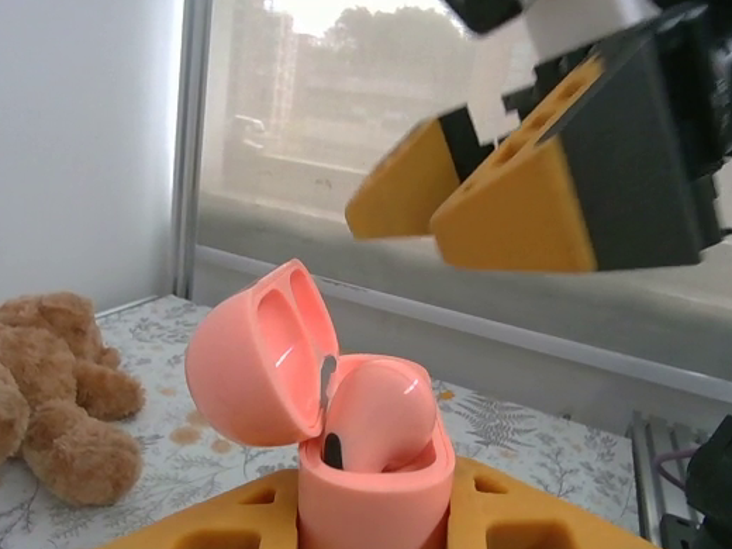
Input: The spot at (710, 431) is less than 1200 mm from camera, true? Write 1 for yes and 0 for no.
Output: 1
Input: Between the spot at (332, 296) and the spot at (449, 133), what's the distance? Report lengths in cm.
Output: 67.1 cm
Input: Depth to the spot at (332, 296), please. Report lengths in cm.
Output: 90.9 cm
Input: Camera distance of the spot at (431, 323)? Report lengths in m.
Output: 0.852 m
